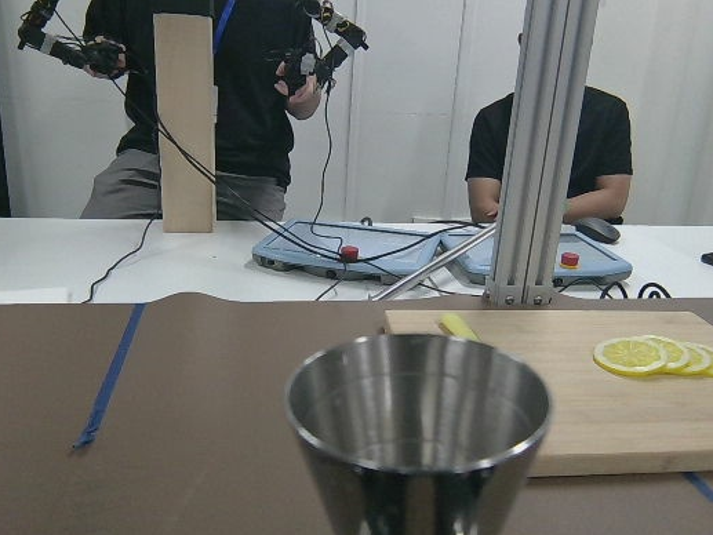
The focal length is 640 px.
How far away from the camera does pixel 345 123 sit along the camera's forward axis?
253.1 centimetres

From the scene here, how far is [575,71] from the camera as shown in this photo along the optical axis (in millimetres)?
616

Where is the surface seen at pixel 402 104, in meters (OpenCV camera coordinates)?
(0.181, -0.649, 2.544)

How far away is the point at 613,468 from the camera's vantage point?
0.422m

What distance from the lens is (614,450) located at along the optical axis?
42.5cm

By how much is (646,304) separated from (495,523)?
646 millimetres

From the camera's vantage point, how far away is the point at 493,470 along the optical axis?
0.138m

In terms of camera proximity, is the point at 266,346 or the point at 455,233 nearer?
the point at 266,346

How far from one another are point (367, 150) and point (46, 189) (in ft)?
4.017

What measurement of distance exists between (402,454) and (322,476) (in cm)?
3.2

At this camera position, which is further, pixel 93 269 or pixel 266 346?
pixel 93 269

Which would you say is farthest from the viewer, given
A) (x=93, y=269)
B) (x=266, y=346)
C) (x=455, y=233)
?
(x=455, y=233)

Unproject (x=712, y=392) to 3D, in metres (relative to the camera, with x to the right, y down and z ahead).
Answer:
(0.282, 0.099, 0.505)

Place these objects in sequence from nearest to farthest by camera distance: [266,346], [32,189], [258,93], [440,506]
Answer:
1. [440,506]
2. [266,346]
3. [258,93]
4. [32,189]

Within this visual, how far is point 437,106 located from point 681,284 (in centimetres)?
162.7

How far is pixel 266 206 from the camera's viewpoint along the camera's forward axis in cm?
156.2

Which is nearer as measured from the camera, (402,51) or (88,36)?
(88,36)

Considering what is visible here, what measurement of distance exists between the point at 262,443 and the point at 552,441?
0.196 meters

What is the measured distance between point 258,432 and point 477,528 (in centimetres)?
32.7

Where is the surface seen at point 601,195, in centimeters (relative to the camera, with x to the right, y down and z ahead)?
(68.2, -20.1, 177.7)

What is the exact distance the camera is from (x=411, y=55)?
2.488 m

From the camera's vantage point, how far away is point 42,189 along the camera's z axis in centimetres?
238.4

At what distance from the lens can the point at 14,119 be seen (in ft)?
7.500
